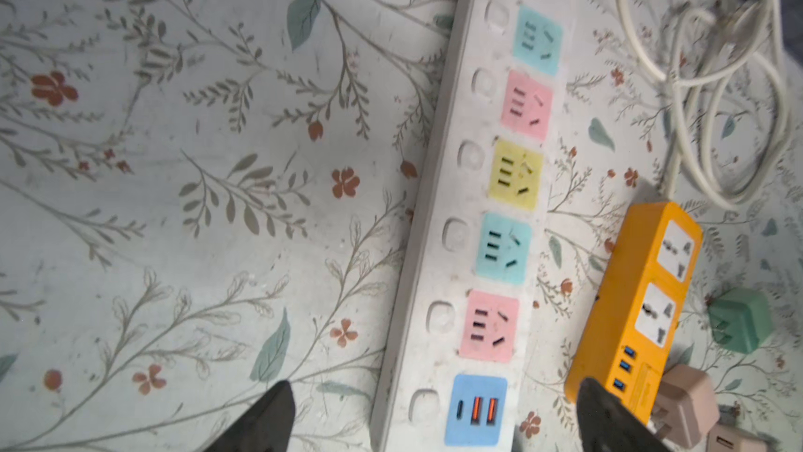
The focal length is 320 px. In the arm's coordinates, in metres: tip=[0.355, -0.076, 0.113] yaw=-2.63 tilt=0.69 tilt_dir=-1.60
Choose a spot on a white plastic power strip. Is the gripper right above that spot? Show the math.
White plastic power strip: pixel (442, 425)
Where the gripper would land: (369, 326)
Offset right in the picture ~ 0.034 m
Offset up in the picture ~ -0.044 m
Picture right, in the arm's axes = (cos(yaw), sin(yaw)) = (cos(-2.63), sin(-2.63)) = (-0.872, -0.490)
Picture up, in the arm's axes = (-sin(yaw), cos(yaw)) = (0.490, -0.872)
Move = offset right * picture right + offset up * picture up = 0.034 * (-0.872, -0.490) + (-0.044) * (0.490, -0.872) = (-0.051, 0.022) m
Goal = tip + move = (0.355, -0.076) + (-0.051, 0.022) = (0.304, -0.054) m
Length of the move = sqrt((-0.051)**2 + 0.022**2) = 0.056 m
Lined up (within 0.02 m)? 0.056 >= 0.02, so no
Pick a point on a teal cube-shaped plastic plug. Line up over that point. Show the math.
Teal cube-shaped plastic plug: pixel (739, 312)
Where the gripper would land: (369, 326)
Offset right in the picture ~ 0.318 m
Offset up in the picture ~ -0.010 m (as if seen from straight overhead; perspective puts the point's pixel above the landing spot)
Picture right, in the arm's axes = (cos(yaw), sin(yaw)) = (cos(-2.63), sin(-2.63)) = (-0.872, -0.490)
Picture up, in the arm's axes = (-sin(yaw), cos(yaw)) = (0.490, -0.872)
Move = offset right * picture right + offset up * picture up = 0.318 * (-0.872, -0.490) + (-0.010) * (0.490, -0.872) = (-0.282, -0.147) m
Goal = tip + move = (0.355, -0.076) + (-0.282, -0.147) = (0.073, -0.223) m
Length of the move = sqrt((-0.282)**2 + (-0.147)**2) = 0.318 m
Already lined up (within 0.02 m)? 0.318 >= 0.02, so no
